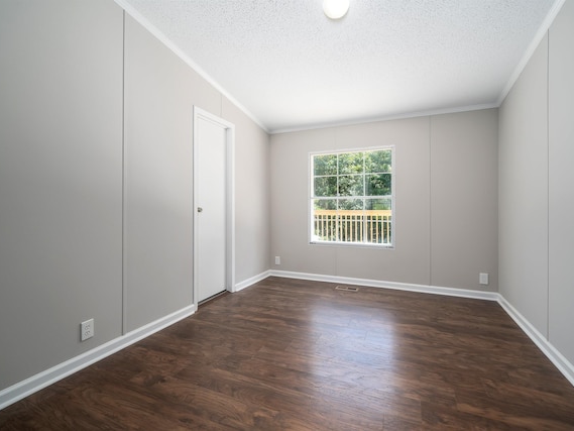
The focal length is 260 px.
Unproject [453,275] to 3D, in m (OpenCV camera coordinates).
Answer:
(2.25, 0.80, 3.43)

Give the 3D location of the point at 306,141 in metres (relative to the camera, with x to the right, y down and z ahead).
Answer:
(0.32, -1.23, 4.31)

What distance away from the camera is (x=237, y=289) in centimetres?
361

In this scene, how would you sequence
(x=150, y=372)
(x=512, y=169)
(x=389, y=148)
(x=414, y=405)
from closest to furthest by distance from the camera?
(x=414, y=405) → (x=150, y=372) → (x=512, y=169) → (x=389, y=148)

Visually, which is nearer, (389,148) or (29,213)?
(29,213)

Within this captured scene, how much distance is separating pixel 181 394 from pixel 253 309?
4.61ft

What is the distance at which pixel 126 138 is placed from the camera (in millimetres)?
2092

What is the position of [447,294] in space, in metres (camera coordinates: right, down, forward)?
(2.16, 1.06, 3.43)

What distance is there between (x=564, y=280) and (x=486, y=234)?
1.70 meters

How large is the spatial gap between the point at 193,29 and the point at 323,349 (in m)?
2.89

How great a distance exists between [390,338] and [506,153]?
251 cm

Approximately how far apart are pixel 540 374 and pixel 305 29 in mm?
3065

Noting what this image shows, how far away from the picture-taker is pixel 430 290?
3532mm

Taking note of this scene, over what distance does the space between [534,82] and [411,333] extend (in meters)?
2.46

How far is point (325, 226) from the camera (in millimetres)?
4270

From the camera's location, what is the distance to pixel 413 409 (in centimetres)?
140

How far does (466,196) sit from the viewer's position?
337 centimetres

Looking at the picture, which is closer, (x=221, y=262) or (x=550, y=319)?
(x=550, y=319)

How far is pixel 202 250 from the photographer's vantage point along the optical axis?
313 cm

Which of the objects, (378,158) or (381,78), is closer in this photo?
(381,78)

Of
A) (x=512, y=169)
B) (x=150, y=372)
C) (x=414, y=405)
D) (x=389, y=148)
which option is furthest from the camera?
(x=389, y=148)

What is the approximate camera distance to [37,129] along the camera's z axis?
157 cm

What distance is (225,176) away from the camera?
355cm
